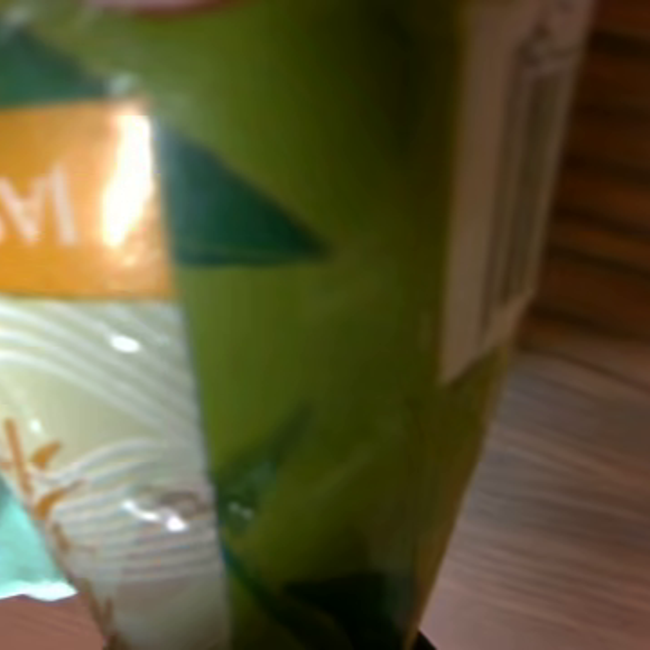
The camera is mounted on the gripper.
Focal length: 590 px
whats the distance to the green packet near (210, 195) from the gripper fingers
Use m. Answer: About 0.065 m from the green packet near (210, 195).
